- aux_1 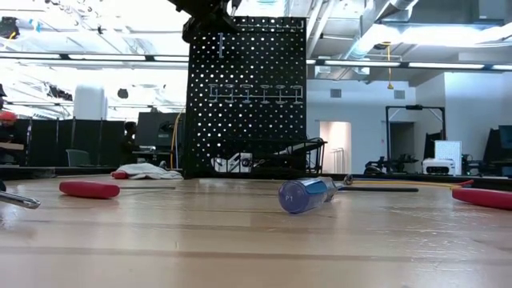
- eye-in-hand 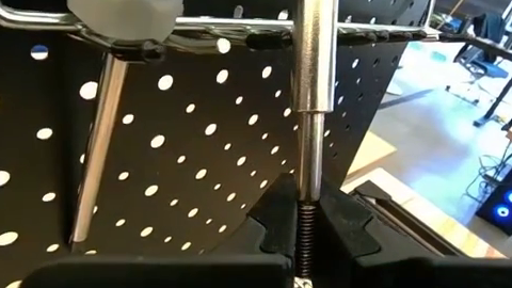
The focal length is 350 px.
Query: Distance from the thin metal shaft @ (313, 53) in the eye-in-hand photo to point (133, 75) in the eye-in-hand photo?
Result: 6.6 cm
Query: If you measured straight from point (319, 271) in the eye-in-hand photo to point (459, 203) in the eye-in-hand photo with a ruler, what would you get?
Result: 310.3 cm
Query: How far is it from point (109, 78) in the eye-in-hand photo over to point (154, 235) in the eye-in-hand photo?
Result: 9.7 cm
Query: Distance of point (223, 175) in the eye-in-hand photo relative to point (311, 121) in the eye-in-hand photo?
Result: 10.4 cm
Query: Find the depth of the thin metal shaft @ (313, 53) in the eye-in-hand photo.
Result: 8.8 cm
